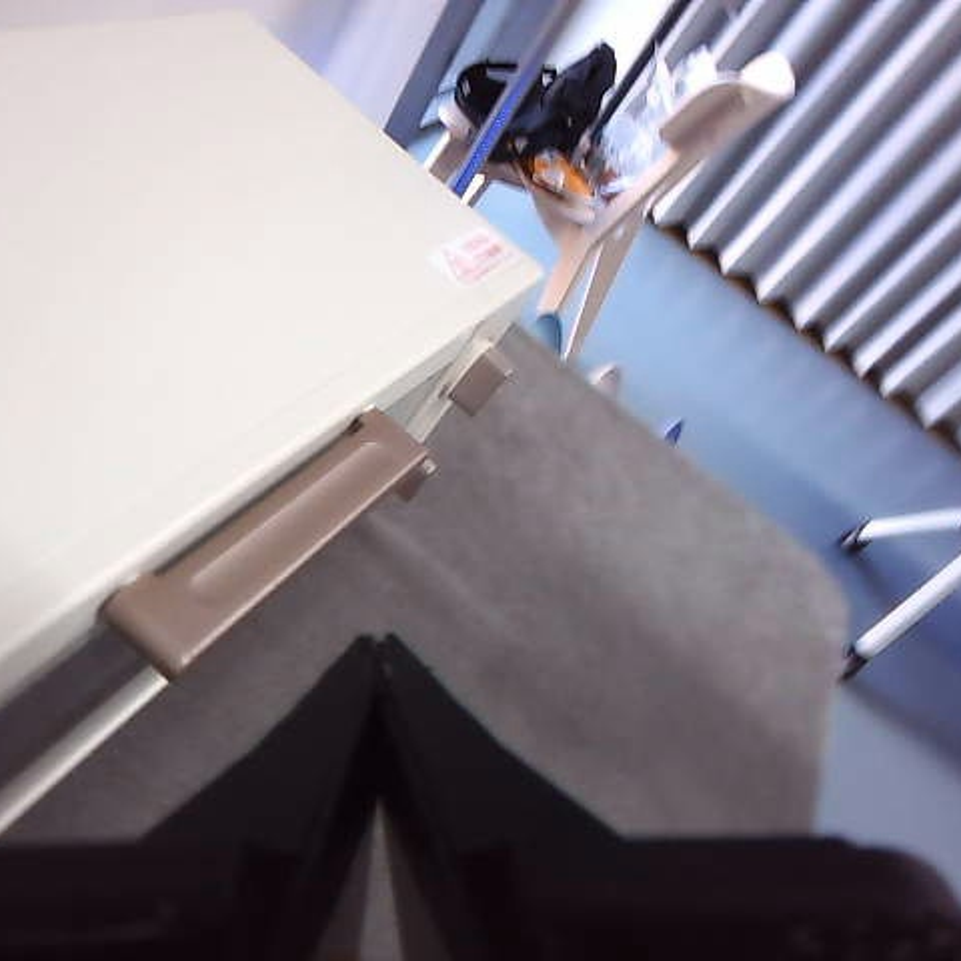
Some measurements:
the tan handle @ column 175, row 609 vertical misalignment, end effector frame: down: 4.6 centimeters
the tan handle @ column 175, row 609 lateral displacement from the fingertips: left: 5.4 centimeters
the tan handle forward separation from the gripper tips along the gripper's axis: 11.0 centimeters
